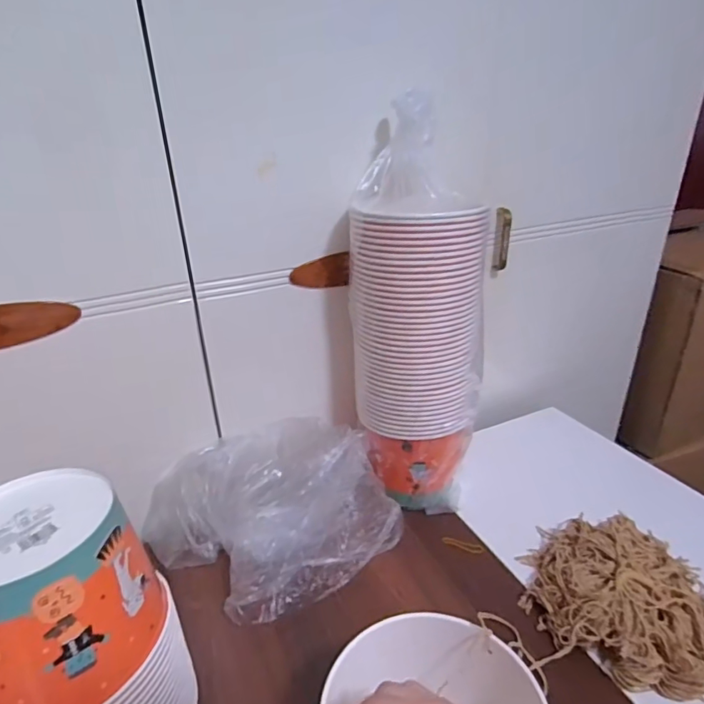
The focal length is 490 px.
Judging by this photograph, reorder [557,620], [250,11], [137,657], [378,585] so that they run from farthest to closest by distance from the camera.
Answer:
[250,11] > [378,585] > [557,620] > [137,657]

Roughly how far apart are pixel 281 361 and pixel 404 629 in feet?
1.407

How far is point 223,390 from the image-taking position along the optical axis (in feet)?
2.399

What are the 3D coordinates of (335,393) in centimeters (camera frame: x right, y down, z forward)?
(-2.7, 6.6, 77.9)

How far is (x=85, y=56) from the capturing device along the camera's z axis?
823 millimetres

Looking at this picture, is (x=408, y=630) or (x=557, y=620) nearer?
(x=408, y=630)

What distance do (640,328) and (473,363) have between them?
0.666 metres

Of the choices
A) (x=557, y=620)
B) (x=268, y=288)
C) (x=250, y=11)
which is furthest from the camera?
(x=250, y=11)

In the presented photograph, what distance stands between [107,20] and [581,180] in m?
0.996

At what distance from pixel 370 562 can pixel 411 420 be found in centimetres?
19.4

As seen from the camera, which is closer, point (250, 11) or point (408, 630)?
point (408, 630)

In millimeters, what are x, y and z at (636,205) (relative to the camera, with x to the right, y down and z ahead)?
(595, -305, 1027)

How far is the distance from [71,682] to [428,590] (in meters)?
0.400

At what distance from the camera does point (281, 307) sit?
0.721 meters

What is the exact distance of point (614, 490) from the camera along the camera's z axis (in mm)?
888

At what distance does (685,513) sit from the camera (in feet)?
2.512

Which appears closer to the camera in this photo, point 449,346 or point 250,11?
point 449,346

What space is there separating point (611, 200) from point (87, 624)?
3.856 ft

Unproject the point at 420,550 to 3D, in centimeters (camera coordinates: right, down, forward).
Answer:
(9.3, 26.9, 66.6)

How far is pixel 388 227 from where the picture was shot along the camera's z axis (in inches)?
22.72

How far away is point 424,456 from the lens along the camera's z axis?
0.690m

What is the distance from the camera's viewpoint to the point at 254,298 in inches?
27.95

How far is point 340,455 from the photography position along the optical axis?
68.3cm
